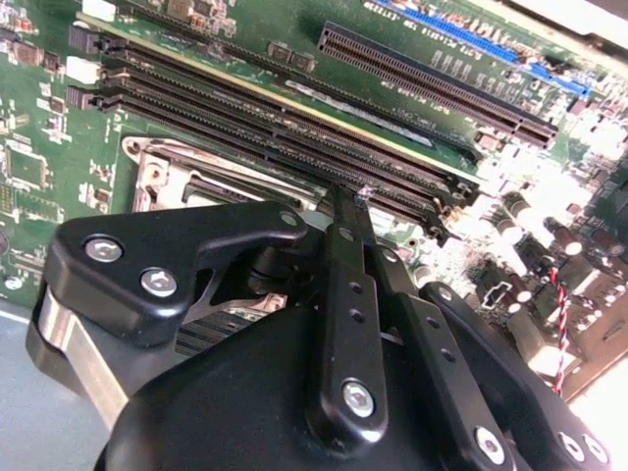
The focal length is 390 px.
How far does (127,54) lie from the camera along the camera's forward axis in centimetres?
13.8

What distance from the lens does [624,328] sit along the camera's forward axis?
15.3 cm

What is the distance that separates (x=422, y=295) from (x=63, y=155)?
15.8 cm

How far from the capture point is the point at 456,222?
0.486ft

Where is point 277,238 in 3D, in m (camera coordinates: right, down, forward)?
(-0.010, 0.002, 0.106)

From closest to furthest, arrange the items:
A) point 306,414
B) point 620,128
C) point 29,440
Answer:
1. point 306,414
2. point 620,128
3. point 29,440

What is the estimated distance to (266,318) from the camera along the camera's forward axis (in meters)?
0.083

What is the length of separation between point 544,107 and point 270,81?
0.100 meters

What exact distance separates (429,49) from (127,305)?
125 millimetres

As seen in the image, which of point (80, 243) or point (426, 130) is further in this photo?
point (426, 130)

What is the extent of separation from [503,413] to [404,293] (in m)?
0.036

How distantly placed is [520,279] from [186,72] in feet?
0.537

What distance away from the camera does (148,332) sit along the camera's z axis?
6.9cm

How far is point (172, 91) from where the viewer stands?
0.467 ft

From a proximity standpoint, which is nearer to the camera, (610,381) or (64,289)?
(64,289)

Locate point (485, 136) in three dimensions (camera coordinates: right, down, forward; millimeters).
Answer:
(65, -37, 146)

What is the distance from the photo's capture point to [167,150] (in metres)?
0.158

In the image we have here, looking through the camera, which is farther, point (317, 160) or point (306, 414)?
point (317, 160)

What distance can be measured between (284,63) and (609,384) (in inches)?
7.04

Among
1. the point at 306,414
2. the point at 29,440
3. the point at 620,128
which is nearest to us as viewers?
the point at 306,414

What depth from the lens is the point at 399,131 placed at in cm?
12.9

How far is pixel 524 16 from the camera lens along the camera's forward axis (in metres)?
0.068

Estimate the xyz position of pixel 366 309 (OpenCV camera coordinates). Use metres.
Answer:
(0.012, 0.017, 0.085)
